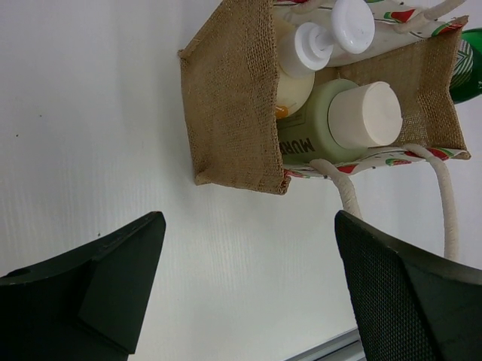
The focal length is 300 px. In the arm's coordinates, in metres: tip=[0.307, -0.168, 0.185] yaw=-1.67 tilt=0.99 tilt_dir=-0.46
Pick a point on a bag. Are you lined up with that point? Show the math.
Bag: pixel (230, 75)
Spot straight below the gripper: (169, 204)
Gap right in the picture: about 0.018 m
Gap up in the picture: about 0.098 m
Picture right, in the arm's axes = (cos(yaw), sin(yaw)) = (cos(-1.67), sin(-1.67)) = (-0.099, -0.995)
Picture up, in the arm's axes = (-sin(yaw), cos(yaw)) = (0.995, -0.099)
Move = gap right * picture right + gap up * picture up = 0.018 * (-0.099, -0.995) + 0.098 * (0.995, -0.099) = (0.096, -0.028) m
Goal = tip + move = (0.307, -0.168) + (0.096, -0.028) = (0.403, -0.196) m
Distance to move = sqrt(0.096^2 + (-0.028)^2) = 0.100 m
Lined up (within 0.02 m)? 0.100 >= 0.02, so no
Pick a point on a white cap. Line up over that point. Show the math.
White cap: pixel (364, 113)
Spot straight below the gripper: (169, 204)
Gap right in the picture: about 0.099 m
Gap up in the picture: about 0.068 m
Picture right, in the arm's axes = (cos(yaw), sin(yaw)) = (cos(-1.67), sin(-1.67)) = (-0.099, -0.995)
Picture up, in the arm's axes = (-sin(yaw), cos(yaw)) = (0.995, -0.099)
Move = gap right * picture right + gap up * picture up = 0.099 * (-0.099, -0.995) + 0.068 * (0.995, -0.099) = (0.058, -0.105) m
Goal = tip + move = (0.307, -0.168) + (0.058, -0.105) = (0.365, -0.273) m
Distance to move = sqrt(0.058^2 + (-0.105)^2) = 0.120 m
Lined up to begin with (within 0.02 m)? 0.120 >= 0.02, so no
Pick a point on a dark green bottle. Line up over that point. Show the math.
Dark green bottle: pixel (465, 86)
Spot straight below the gripper: (169, 204)
Gap right in the picture: about 0.306 m
Gap up in the picture: about 0.132 m
Picture right, in the arm's axes = (cos(yaw), sin(yaw)) = (cos(-1.67), sin(-1.67)) = (-0.099, -0.995)
Picture up, in the arm's axes = (-sin(yaw), cos(yaw)) = (0.995, -0.099)
Move = gap right * picture right + gap up * picture up = 0.306 * (-0.099, -0.995) + 0.132 * (0.995, -0.099) = (0.101, -0.318) m
Goal = tip + move = (0.307, -0.168) + (0.101, -0.318) = (0.408, -0.486) m
Distance to move = sqrt(0.101^2 + (-0.318)^2) = 0.334 m
Lined up to begin with (within 0.02 m)? 0.334 >= 0.02, so no
